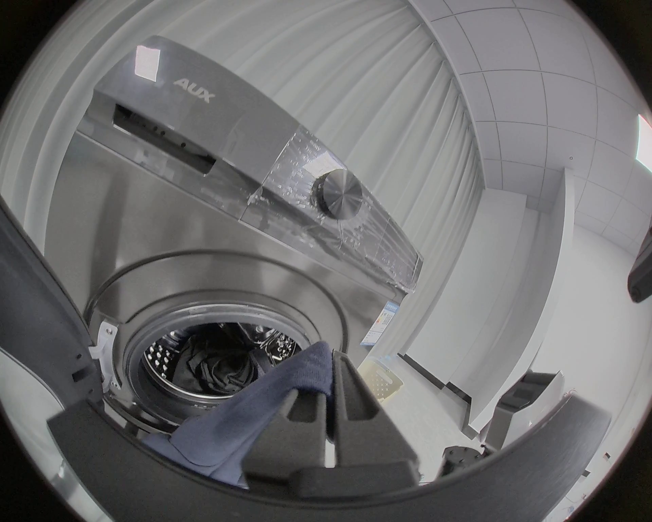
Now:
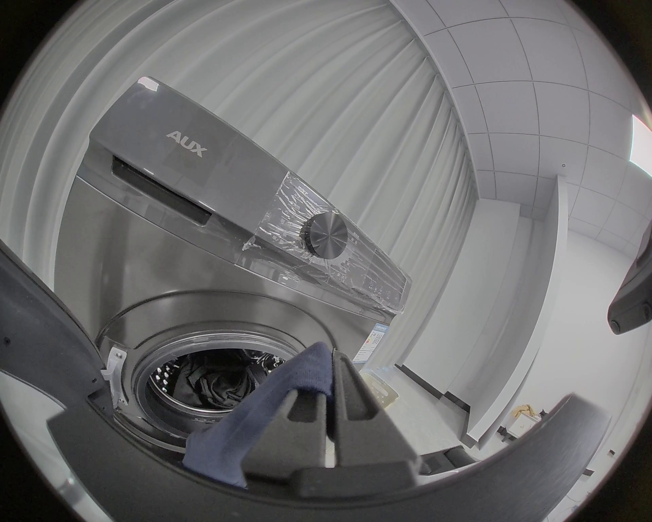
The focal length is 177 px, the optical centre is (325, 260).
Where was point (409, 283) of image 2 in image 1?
[421, 260]
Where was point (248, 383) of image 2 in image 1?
[251, 367]
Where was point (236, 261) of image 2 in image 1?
[240, 217]
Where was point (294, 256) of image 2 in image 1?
[305, 214]
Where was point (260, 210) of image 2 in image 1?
[269, 158]
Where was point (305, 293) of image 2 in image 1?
[315, 260]
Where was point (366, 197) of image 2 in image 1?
[372, 180]
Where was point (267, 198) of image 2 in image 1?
[277, 147]
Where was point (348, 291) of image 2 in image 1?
[361, 261]
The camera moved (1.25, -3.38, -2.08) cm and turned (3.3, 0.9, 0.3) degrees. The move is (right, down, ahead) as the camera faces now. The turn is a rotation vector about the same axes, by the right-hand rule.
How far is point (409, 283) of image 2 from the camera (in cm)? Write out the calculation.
Same point in image 1: (421, 260)
Lens distortion: too large to triangulate
Estimated depth ~ 40.2 cm
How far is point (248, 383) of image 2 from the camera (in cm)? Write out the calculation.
Same point in image 1: (251, 367)
Lens distortion: too large to triangulate
Estimated depth ~ 41.1 cm
